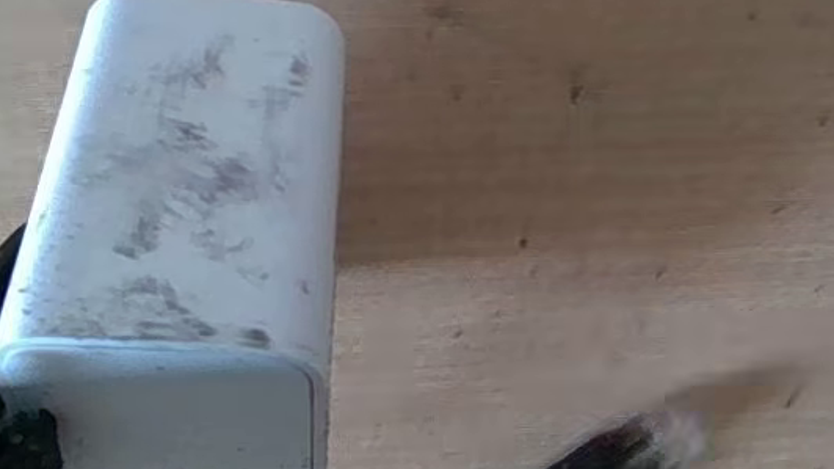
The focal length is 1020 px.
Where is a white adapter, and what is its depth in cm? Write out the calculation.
Position in the image: (166, 306)
Opposite edges: (13, 275), (331, 288)
Size in pixels = √((331 - 13)² + (288 - 275)²) = 318 px
Physical size ≈ 2.7 cm
Depth = focal length × physical size / size in pixels = 1020 × 2.7 / 318 = 8.7 cm
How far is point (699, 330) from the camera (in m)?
0.179
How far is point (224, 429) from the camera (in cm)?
9.2
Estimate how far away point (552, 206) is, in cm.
16.6
